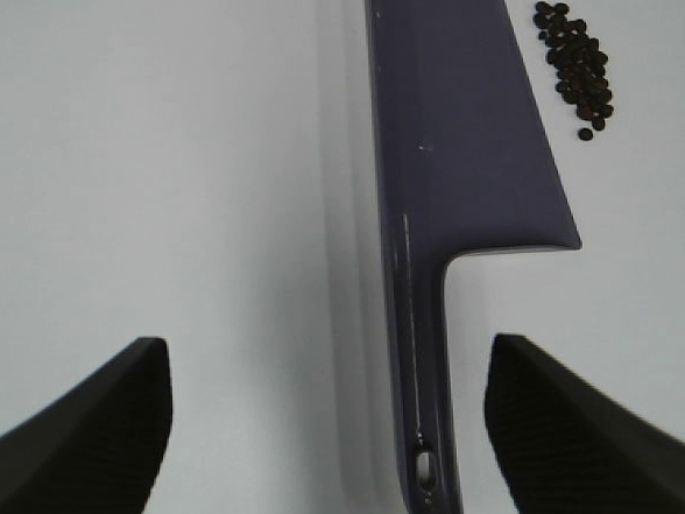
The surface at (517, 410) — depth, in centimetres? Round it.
11 centimetres.
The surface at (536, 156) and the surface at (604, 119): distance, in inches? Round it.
2 inches.
